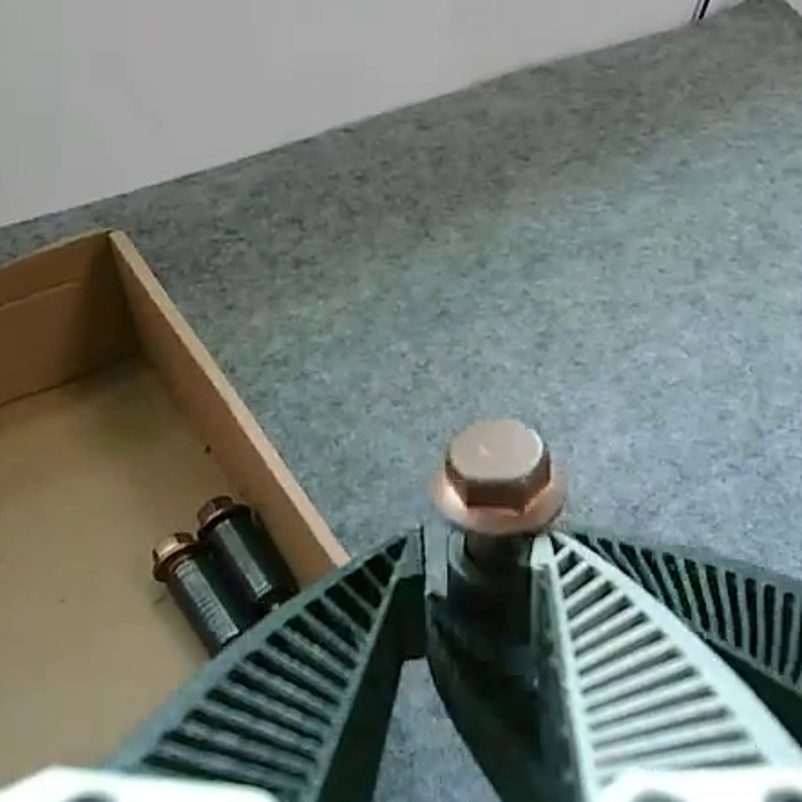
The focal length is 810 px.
From this photo, how wide is the copper bolt seen at x=496, y=487, in centimeters? Don't use digits. Two centimetres
The brown cardboard box seen at x=87, y=428 or the copper bolt seen at x=496, y=487: which one is farther away from the camera? The brown cardboard box
